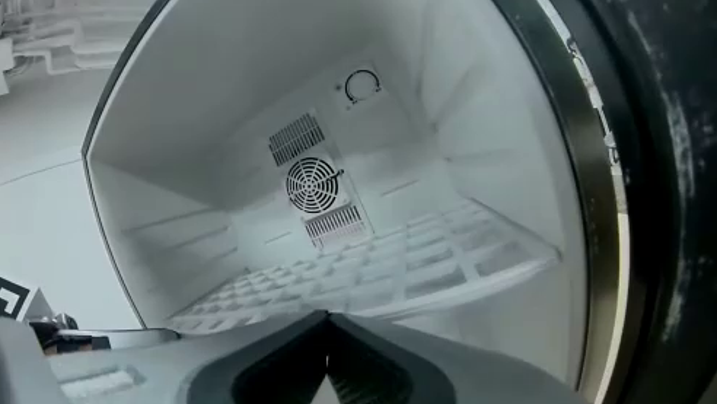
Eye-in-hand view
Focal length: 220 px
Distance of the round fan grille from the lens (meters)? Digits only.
0.314

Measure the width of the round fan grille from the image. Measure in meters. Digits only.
0.081

